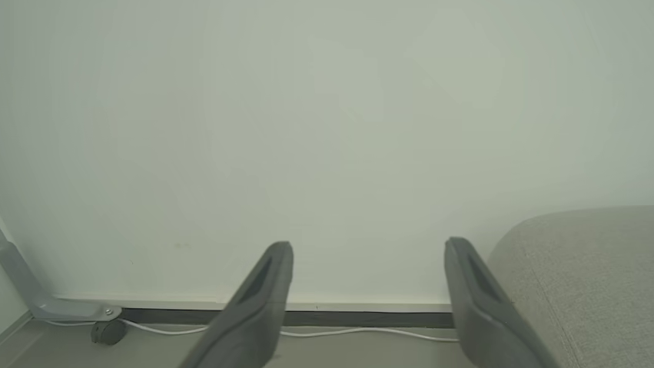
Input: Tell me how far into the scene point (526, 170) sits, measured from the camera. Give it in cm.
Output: 59.0
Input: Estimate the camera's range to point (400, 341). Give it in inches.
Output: 28.7
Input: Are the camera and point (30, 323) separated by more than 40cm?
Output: Yep.
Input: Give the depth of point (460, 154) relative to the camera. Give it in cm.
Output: 60.0
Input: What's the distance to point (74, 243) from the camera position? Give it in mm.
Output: 831
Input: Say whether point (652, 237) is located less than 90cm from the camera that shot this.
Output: Yep.
